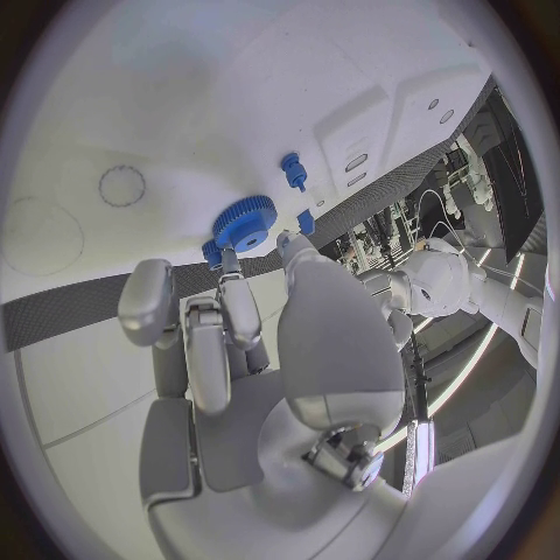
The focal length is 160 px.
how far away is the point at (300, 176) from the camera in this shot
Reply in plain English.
The point at (300, 176) is at a depth of 3.7 inches.
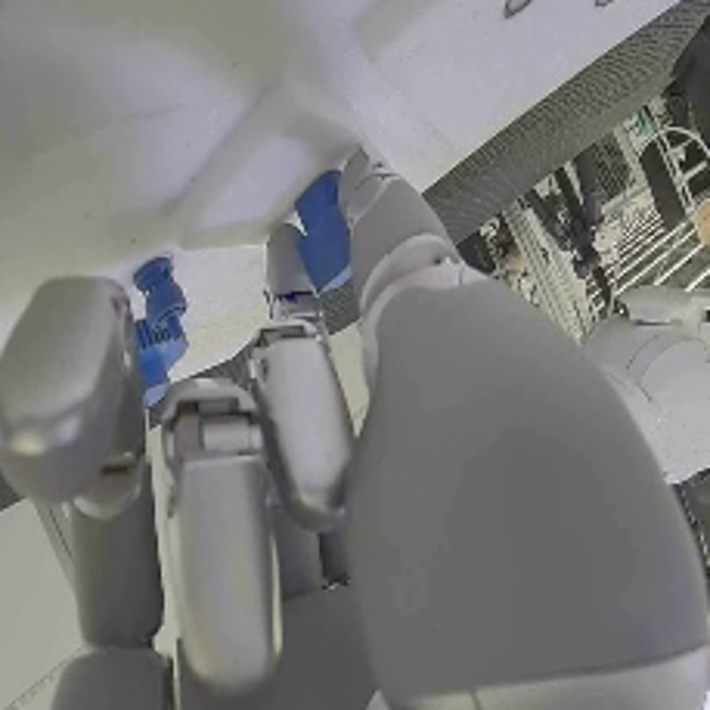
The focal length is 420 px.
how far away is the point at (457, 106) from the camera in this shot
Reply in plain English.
The point at (457, 106) is at a depth of 5.9 inches.
